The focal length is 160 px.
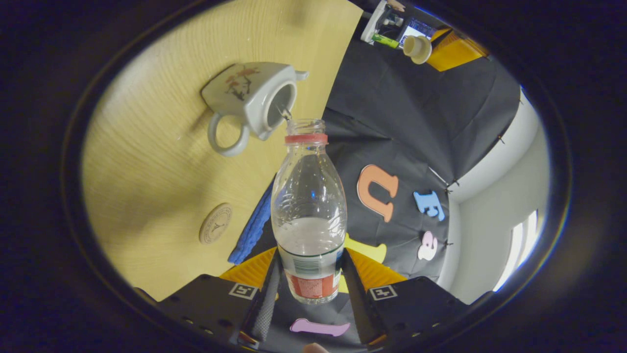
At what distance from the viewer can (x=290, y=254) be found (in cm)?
10.6

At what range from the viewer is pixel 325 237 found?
10.4 cm

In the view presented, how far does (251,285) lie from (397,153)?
1.206 metres

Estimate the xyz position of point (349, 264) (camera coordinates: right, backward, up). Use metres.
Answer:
(0.028, -0.105, -0.075)

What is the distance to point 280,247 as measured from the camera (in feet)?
0.367

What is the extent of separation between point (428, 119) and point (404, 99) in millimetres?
239

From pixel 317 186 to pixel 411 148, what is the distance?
1258mm

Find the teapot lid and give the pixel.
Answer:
(416,47)

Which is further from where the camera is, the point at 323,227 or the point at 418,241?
the point at 418,241

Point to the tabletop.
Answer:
(162,186)

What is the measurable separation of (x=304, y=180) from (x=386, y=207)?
842 mm

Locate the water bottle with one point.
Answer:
(308, 215)

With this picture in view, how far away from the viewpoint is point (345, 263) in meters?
0.115

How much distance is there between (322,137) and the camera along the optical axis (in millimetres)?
105

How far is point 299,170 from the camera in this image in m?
0.104

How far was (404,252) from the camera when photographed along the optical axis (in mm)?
726

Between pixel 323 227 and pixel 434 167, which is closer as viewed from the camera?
pixel 323 227

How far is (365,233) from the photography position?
0.694 meters

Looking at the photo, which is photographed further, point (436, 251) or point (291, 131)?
point (436, 251)

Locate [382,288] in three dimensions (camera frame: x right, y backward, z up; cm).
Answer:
(3.8, -6.1, -6.8)
